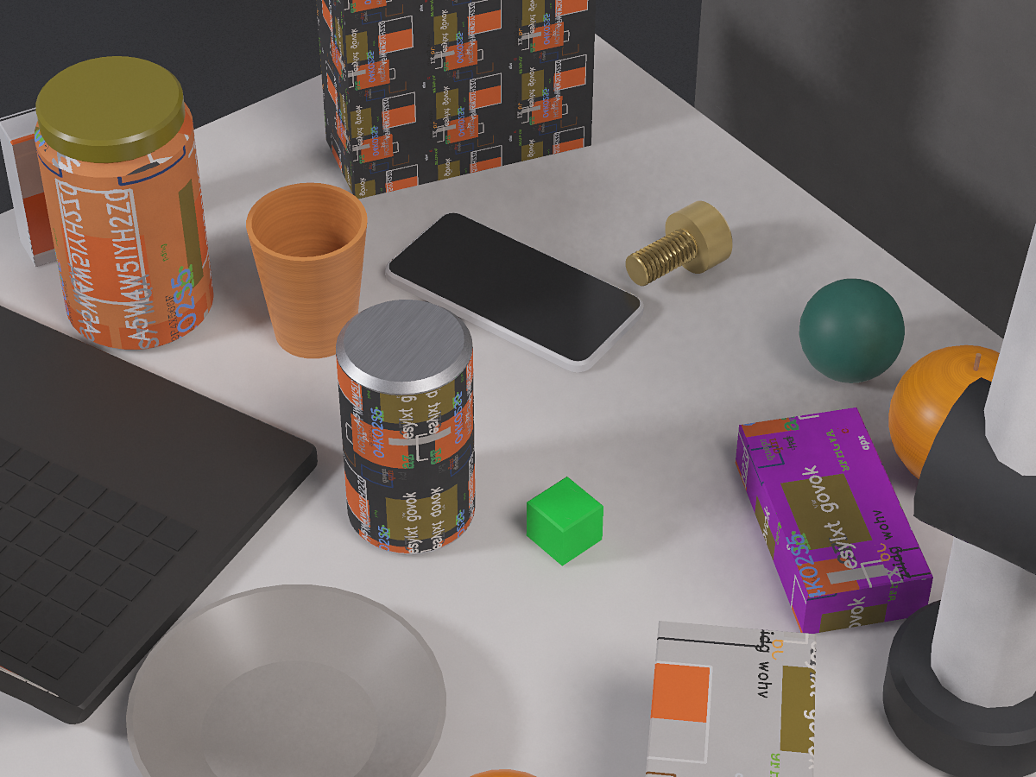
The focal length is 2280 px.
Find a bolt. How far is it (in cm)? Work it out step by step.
Pixel: (684, 244)
Opposite edges: (628, 275), (726, 221)
Apparent size = √((726 - 628)² + (275 - 221)²) = 112 px
Physical size ≈ 6.4 cm
Distance from the camera = focal length · physical size / apparent size = 2280 · 6.4 / 112 = 130.3 cm
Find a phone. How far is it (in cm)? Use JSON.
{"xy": [515, 292], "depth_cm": 129.0}
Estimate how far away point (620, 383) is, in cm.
124.9
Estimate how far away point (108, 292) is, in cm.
123.0
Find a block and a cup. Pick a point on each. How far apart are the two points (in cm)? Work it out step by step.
Block: pixel (565, 521), depth ≈ 113.9 cm
Cup: pixel (312, 283), depth ≈ 121.4 cm
Gap in the image plane ≈ 18.1 cm
Depth gap = 121.4 - 113.9 = 7.5 cm
Total distance = √(gap in the image plane² + depth gap²) = √(18.1² + 7.5²) = 19.6 cm
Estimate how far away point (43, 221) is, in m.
1.298
